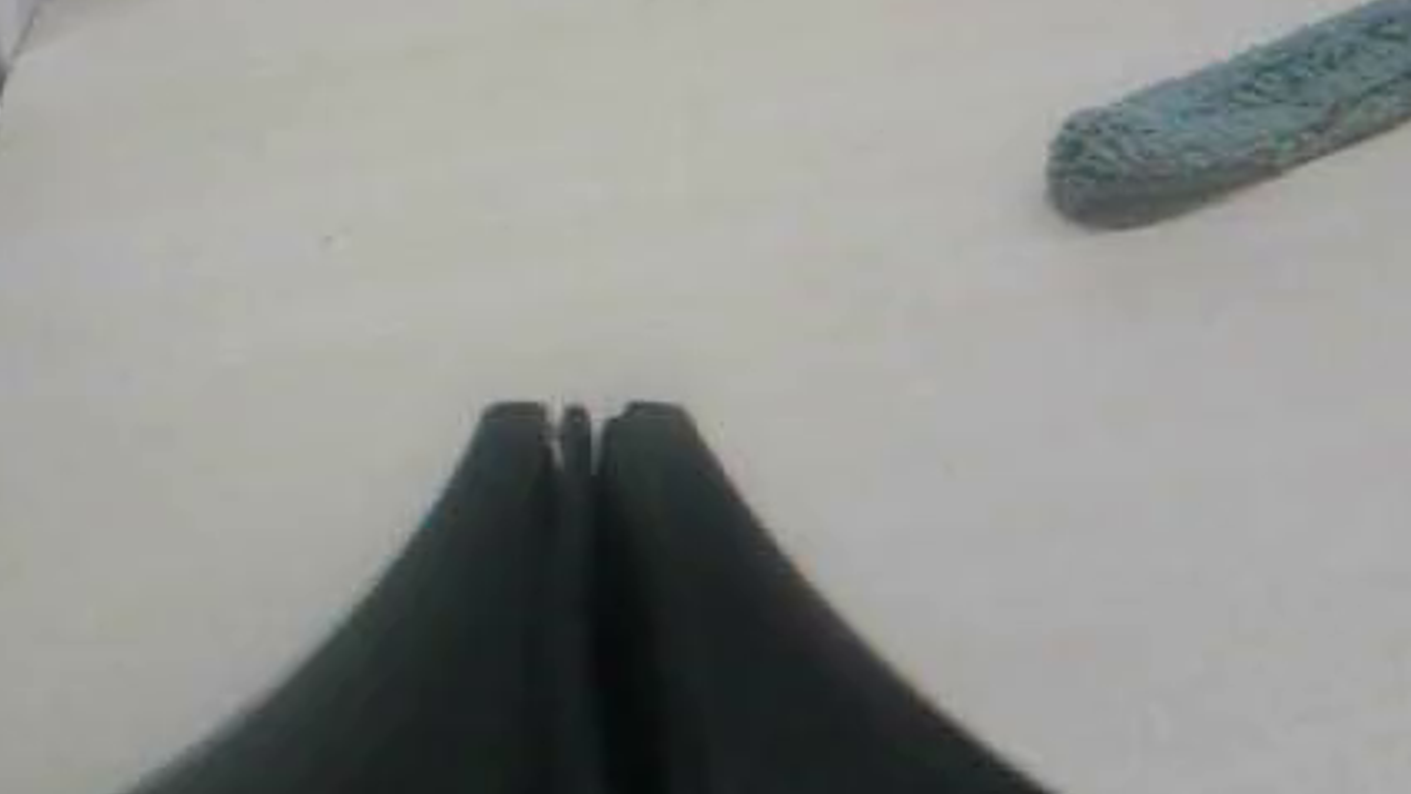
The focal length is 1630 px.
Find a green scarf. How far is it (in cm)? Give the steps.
Pixel: (1346, 88)
Opposite edges: (1345, 12), (1388, 131)
Span in pixels = √((1388 - 1345)² + (131 - 12)²) = 127 px
Real span ≈ 3.7 cm
Distance = focal length × real span / span in pixels = 1630 × 3.7 / 127 = 47.5 cm
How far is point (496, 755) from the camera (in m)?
0.070
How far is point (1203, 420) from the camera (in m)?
0.373
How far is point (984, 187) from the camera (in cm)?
45.7
